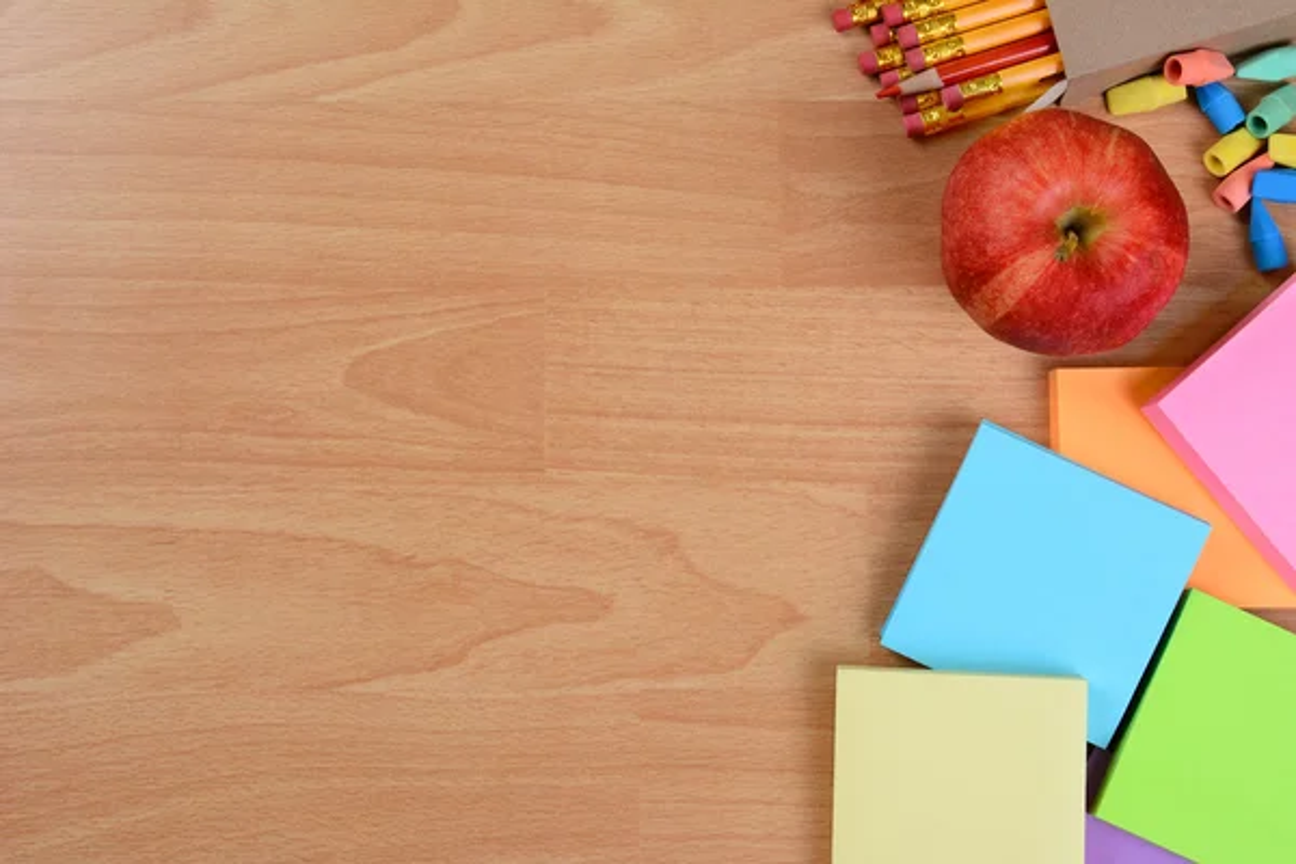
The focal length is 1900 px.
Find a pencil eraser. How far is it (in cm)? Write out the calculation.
Position in the image: (1143, 96)
Edge pixels: (1107, 102), (1186, 89)
Size in the image = sqrt((1186 - 1107)^2 + (102 - 89)^2) = 80 px
True size ≈ 2.5 cm
Depth = focal length * true size / size in the image = 1900 * 2.5 / 80 = 59.4 cm
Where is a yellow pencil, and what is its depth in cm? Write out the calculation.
Position in the image: (970, 111)
Edge pixels: (906, 130), (1048, 87)
Size in the image = sqrt((1048 - 906)^2 + (130 - 87)^2) = 148 px
True size ≈ 4.7 cm
Depth = focal length * true size / size in the image = 1900 * 4.7 / 148 = 60.3 cm
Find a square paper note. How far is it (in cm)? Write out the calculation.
Position in the image: (1046, 575)
Edge pixels: (916, 562), (1180, 592)
Size in the image = sqrt((1180 - 916)^2 + (592 - 562)^2) = 266 px
True size ≈ 8.1 cm
Depth = focal length * true size / size in the image = 1900 * 8.1 / 266 = 57.9 cm
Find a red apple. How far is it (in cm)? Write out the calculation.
Position in the image: (1063, 234)
Edge pixels: (955, 171), (1171, 294)
Size in the image = sqrt((1171 - 955)^2 + (294 - 171)^2) = 249 px
True size ≈ 7.3 cm
Depth = focal length * true size / size in the image = 1900 * 7.3 / 249 = 55.7 cm
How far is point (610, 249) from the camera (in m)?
0.61
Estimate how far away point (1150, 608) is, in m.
0.58
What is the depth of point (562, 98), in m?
0.62
